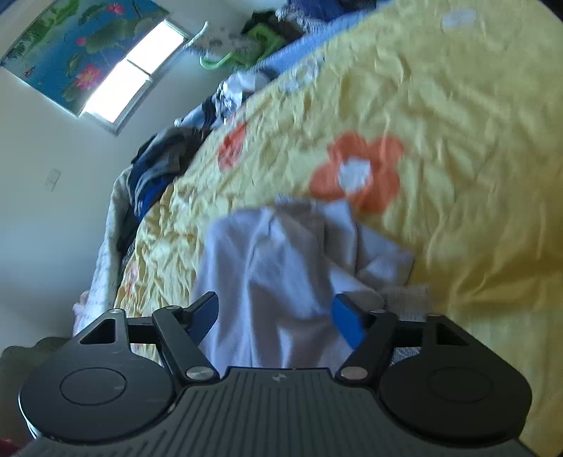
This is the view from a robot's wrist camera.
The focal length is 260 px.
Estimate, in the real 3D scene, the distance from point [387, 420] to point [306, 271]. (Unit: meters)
0.129 meters
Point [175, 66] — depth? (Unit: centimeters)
174.5 centimeters
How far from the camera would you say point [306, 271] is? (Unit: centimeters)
16.8 centimeters
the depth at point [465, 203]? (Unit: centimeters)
13.0 centimeters
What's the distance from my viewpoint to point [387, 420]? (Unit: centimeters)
4.0 centimeters
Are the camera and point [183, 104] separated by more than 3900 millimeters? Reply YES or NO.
NO
